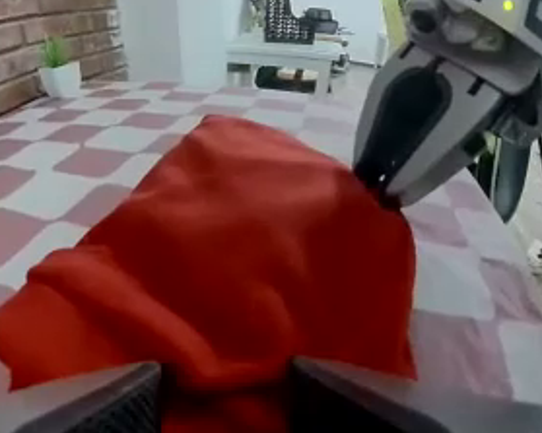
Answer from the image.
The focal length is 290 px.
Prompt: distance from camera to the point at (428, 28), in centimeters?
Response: 16.7cm from the camera.

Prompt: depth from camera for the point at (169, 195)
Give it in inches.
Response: Close to 5.1in.

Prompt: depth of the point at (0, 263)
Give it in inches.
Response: Roughly 6.5in.

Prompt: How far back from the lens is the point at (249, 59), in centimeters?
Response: It's about 121.0cm away.

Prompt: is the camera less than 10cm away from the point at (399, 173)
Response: nope

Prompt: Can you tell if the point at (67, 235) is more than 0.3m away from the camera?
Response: nope

